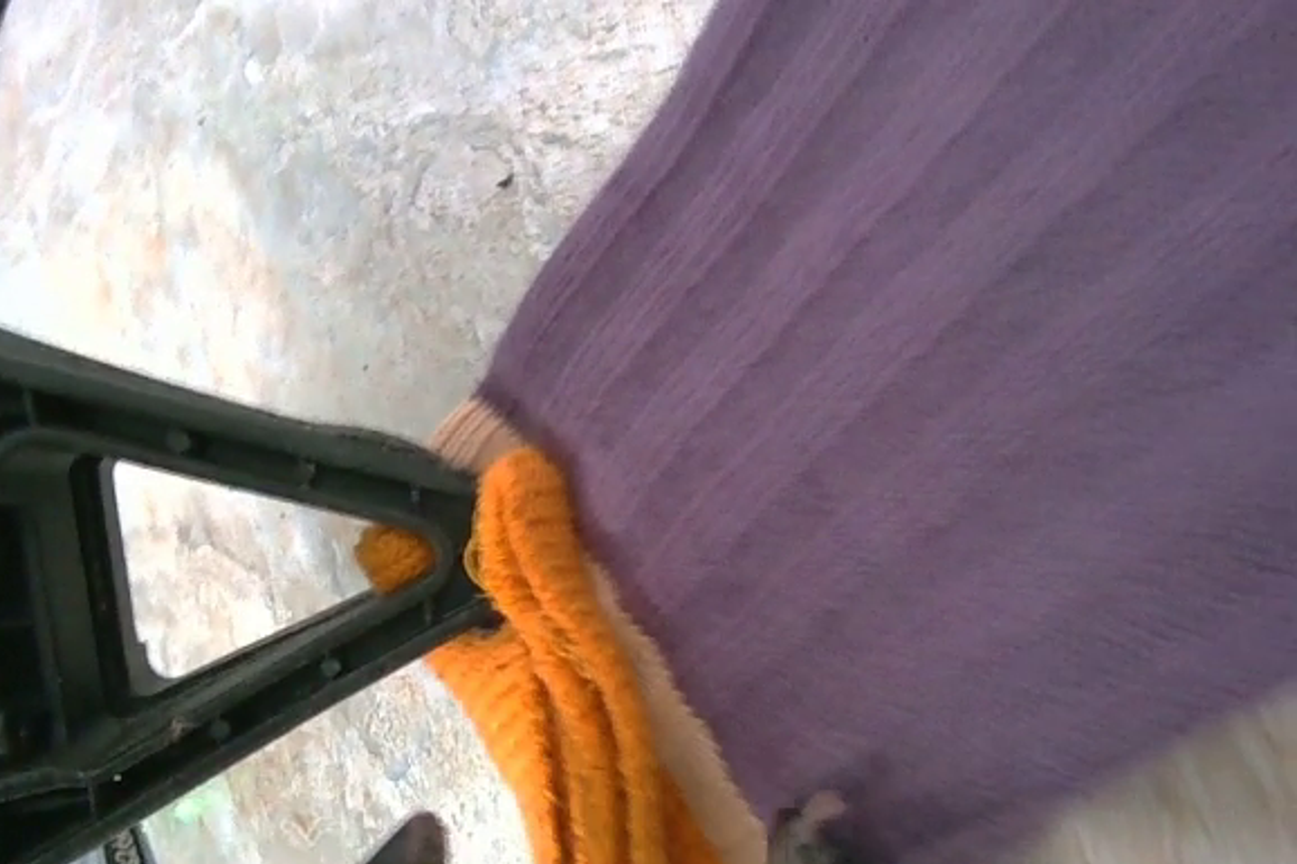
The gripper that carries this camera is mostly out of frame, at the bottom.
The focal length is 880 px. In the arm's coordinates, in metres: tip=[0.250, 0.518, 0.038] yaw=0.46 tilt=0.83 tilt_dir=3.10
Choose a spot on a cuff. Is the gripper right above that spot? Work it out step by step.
Cuff: at (575, 764)
Spot straight below the gripper: (717, 808)
Error right in the picture ≈ -0.014 m
Error up in the picture ≈ 0.006 m
Picture right, in the arm's axes = (cos(yaw), sin(yaw)) = (cos(0.46), sin(0.46)) = (0.896, 0.444)
Picture up, in the arm's axes = (-sin(yaw), cos(yaw)) = (-0.444, 0.896)
Move = error right × picture right + error up × picture up = -0.014 × (0.896, 0.444) + 0.006 × (-0.444, 0.896) = (-0.015, -0.001) m
Target = tip + move = (0.250, 0.518) + (-0.015, -0.001) = (0.235, 0.517) m
Distance to move = √((-0.015)² + (-0.001)²) = 0.015 m
Lined up (within 0.02 m)? 0.015 < 0.02, so yes
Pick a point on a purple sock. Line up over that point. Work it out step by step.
Purple sock: at (941, 384)
Spot straight below the gripper: (717, 808)
Error right in the picture ≈ 0.024 m
Error up in the picture ≈ 0.051 m
Picture right, in the arm's axes = (cos(yaw), sin(yaw)) = (cos(0.46), sin(0.46)) = (0.896, 0.444)
Picture up, in the arm's axes = (-sin(yaw), cos(yaw)) = (-0.444, 0.896)
Move = error right × picture right + error up × picture up = 0.024 × (0.896, 0.444) + 0.051 × (-0.444, 0.896) = (-0.001, 0.056) m
Target = tip + move = (0.250, 0.518) + (-0.001, 0.056) = (0.249, 0.574) m
Distance to move = √((-0.001)² + 0.056²) = 0.056 m
Already lined up (within 0.02 m)? 0.056 ≥ 0.02, so no
